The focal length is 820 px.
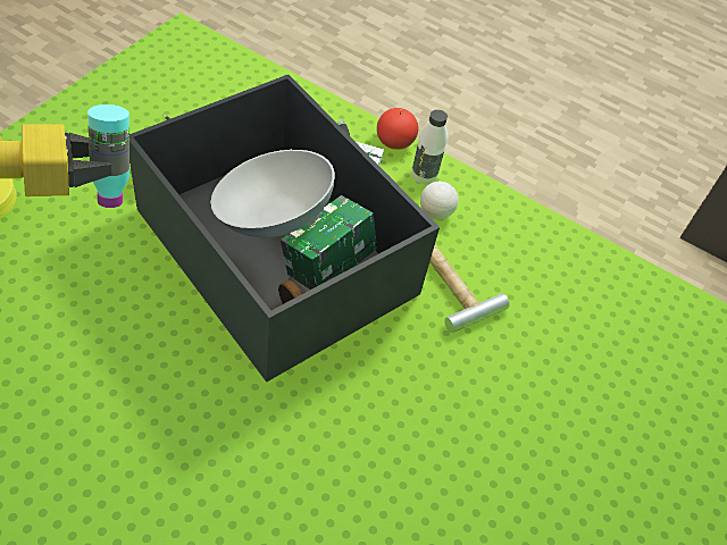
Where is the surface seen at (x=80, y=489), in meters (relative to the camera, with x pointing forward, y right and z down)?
(1.081, -0.375, 0.288)

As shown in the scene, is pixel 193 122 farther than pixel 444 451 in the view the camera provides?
Yes

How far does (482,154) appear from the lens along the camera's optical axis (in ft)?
8.207

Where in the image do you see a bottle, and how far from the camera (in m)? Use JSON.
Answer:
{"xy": [431, 149], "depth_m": 1.429}

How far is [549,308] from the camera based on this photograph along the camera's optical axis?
53.38 inches

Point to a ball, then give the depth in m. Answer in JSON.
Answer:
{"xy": [439, 200], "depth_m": 1.398}

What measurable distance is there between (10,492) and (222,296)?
0.382 metres

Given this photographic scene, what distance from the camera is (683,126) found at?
2.696 m

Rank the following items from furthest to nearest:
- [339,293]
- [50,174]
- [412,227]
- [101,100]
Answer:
1. [101,100]
2. [412,227]
3. [339,293]
4. [50,174]

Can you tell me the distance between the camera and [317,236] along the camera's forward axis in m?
1.200

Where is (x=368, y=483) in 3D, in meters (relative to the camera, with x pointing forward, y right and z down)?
(1.133, 0.007, 0.292)

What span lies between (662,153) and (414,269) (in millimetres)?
1647

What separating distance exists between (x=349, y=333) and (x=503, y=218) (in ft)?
1.272

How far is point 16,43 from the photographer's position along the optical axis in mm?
2568

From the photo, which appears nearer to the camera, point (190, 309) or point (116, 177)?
point (116, 177)

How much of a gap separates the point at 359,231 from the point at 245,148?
331 millimetres

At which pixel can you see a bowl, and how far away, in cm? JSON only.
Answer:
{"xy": [274, 193], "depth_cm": 129.5}

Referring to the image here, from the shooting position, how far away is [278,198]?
50.67 inches

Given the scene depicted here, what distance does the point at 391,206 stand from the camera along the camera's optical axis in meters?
1.279

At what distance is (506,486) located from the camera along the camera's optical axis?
115.3 cm
